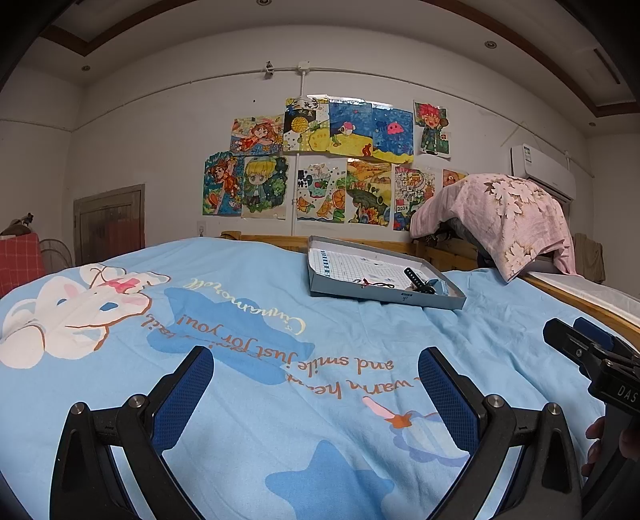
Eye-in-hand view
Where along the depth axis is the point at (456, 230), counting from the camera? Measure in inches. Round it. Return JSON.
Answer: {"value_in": 36}
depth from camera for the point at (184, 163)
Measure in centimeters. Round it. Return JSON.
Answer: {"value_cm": 124}
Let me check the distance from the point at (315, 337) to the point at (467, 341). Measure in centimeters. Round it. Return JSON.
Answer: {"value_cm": 24}
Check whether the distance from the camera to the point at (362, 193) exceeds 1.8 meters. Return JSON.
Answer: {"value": false}
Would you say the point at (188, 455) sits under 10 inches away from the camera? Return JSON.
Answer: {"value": true}
